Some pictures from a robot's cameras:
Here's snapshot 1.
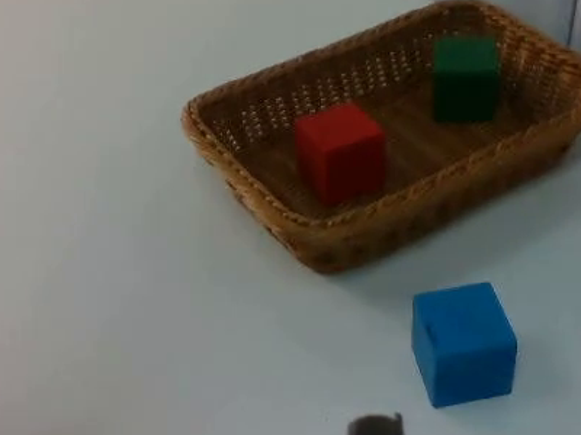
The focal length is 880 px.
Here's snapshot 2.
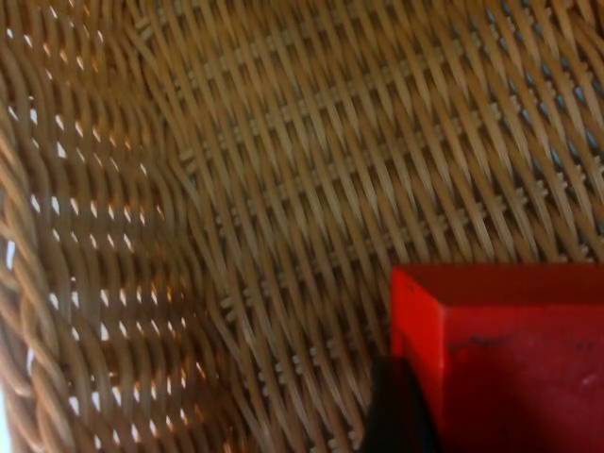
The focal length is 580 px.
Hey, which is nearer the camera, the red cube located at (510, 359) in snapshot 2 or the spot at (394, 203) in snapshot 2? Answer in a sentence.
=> The red cube located at (510, 359) in snapshot 2 is nearer the lens.
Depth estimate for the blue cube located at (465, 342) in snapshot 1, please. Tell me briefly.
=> 0.490 metres or so.
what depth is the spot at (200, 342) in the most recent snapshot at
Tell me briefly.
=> Somewhere near 0.159 metres.
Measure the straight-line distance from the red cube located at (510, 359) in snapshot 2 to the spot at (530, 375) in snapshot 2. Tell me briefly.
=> ~0.004 metres
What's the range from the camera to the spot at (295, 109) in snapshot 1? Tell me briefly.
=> Looks like 0.705 metres.
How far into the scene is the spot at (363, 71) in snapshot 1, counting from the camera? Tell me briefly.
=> Estimated at 0.724 metres.
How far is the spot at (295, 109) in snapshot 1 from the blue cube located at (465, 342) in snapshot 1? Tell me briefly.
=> Straight line: 0.282 metres.
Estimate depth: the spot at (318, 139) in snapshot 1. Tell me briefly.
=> 0.620 metres, roughly.
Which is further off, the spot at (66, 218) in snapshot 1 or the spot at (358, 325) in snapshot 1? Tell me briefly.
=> Probably the spot at (66, 218) in snapshot 1.
